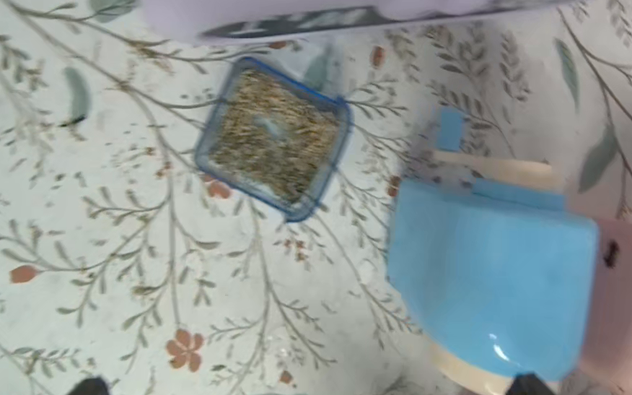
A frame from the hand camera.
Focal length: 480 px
The blue pencil sharpener at (488, 276) is how far from the camera (inches)? Format: JSON -> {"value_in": 6.8}
The surface at (569, 307) or the surface at (40, 274), which one's closer? Format: JSON -> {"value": "surface at (569, 307)"}
How far into the scene is the shavings-filled blue tray at (272, 136), counting from the camera (inches)? Format: JSON -> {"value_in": 9.1}
